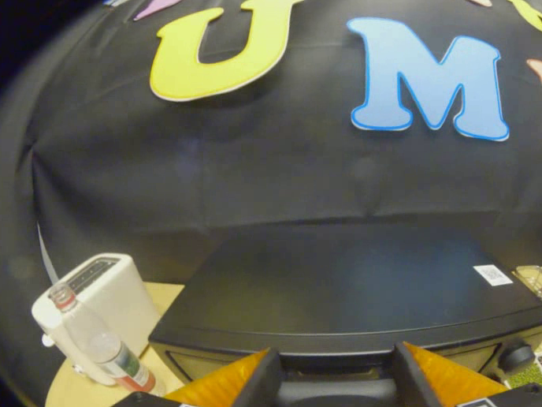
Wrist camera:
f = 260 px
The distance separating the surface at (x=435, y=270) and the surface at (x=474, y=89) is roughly 18 in.
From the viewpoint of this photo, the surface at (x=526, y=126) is 12 in away.
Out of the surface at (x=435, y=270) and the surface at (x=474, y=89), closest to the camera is the surface at (x=435, y=270).
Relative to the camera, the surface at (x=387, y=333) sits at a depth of 5 in.
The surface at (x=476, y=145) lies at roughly 14 in from the camera.
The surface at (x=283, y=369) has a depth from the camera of 5 in.
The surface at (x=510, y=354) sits 4 in from the camera.
